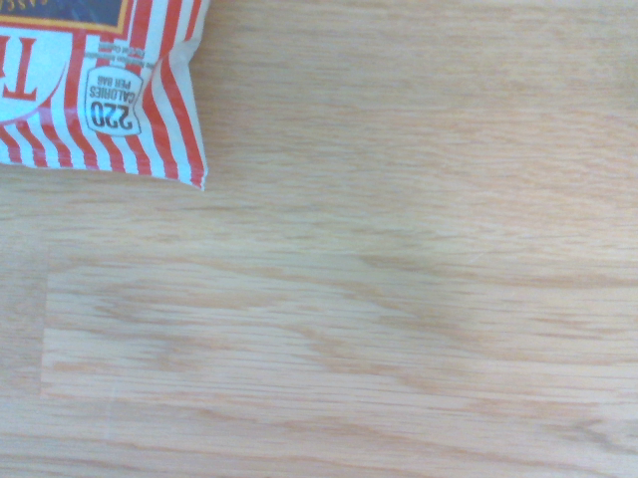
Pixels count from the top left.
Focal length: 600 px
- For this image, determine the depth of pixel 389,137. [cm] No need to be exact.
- 20 cm
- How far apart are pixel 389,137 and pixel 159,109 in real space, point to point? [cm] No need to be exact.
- 7 cm
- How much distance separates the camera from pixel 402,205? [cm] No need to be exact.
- 20 cm
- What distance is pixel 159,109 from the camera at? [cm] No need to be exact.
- 17 cm
